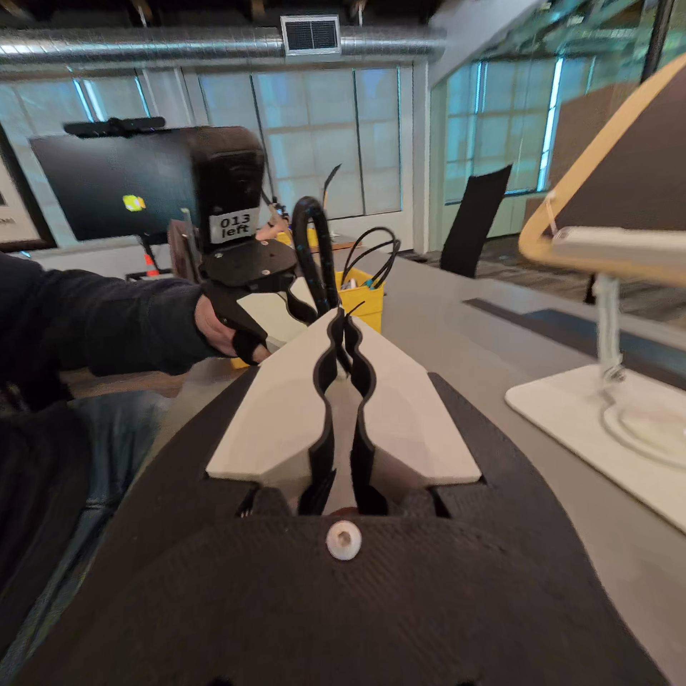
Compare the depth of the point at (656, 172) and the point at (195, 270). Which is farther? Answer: point at (195, 270)
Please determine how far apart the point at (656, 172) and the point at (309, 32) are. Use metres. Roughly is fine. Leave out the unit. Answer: 4.7
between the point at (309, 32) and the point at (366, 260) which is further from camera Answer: point at (309, 32)
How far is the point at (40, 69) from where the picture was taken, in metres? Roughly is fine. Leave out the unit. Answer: 3.2
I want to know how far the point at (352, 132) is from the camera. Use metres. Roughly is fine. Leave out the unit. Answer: 4.6
